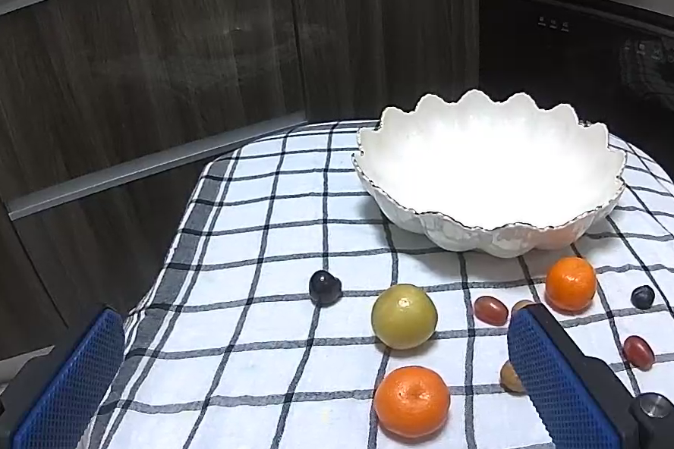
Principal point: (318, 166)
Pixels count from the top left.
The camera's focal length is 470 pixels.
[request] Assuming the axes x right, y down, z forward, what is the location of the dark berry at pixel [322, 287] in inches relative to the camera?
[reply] (0.3, 3.6, 14.6)
